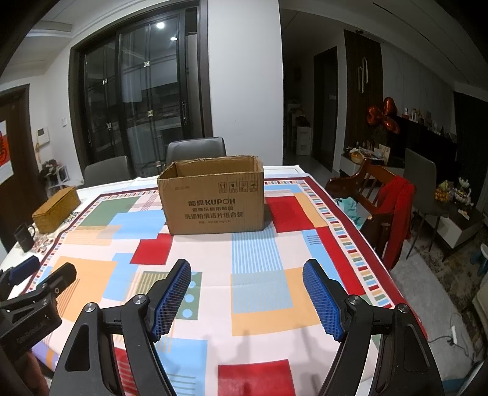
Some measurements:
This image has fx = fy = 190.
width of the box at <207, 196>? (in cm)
Somewhere near 22.6 centimetres.
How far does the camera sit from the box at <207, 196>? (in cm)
About 39.1 centimetres from the camera.
